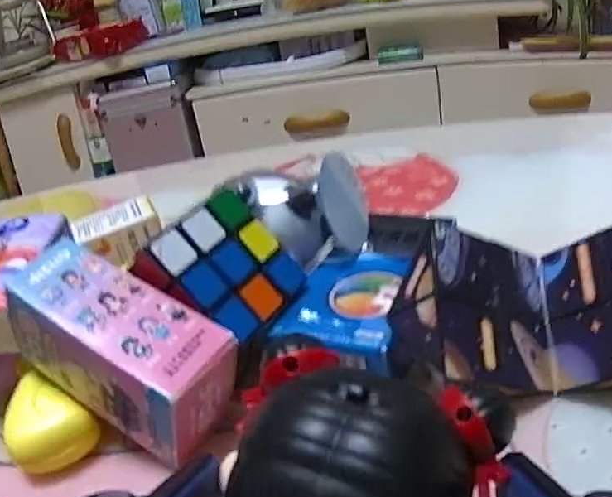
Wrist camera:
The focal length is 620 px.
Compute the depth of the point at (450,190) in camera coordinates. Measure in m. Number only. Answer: 0.353
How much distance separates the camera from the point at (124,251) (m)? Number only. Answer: 0.315
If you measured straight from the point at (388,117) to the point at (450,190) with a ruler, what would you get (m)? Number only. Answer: 0.921
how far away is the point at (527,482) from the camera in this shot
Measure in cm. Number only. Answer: 10.5
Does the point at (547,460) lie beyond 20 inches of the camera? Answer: no
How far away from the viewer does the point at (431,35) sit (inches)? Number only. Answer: 47.5
